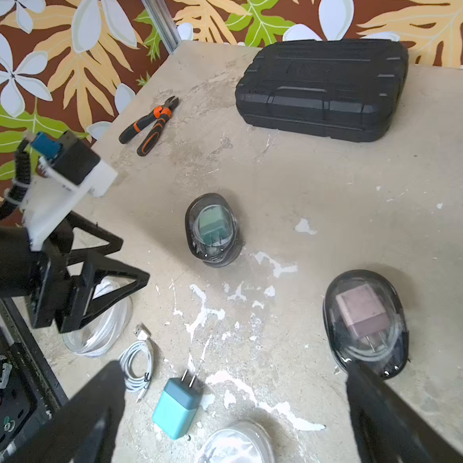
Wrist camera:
the teal plug located at [178, 408] alignment move from the tool axis: 65mm left and 225mm down
hand lateral shift for the pink-plug case located at [365, 321]: 136mm right
